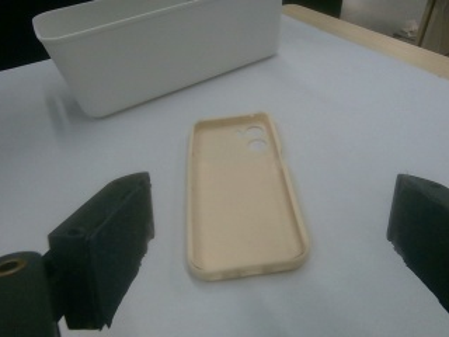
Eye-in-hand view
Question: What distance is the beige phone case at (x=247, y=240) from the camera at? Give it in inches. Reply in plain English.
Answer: The beige phone case at (x=247, y=240) sits 8.5 in from the camera.

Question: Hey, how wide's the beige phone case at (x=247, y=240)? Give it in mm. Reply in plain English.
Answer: The breadth of the beige phone case at (x=247, y=240) is about 84 mm.

